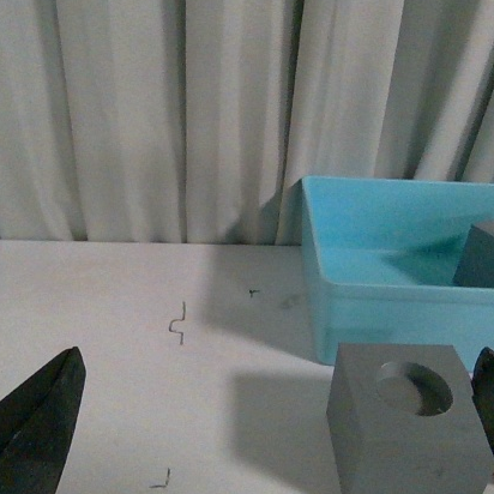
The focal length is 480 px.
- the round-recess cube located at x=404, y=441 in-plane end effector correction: 10.3 centimeters right; 18.0 centimeters down
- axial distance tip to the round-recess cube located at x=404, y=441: 12.0 centimeters
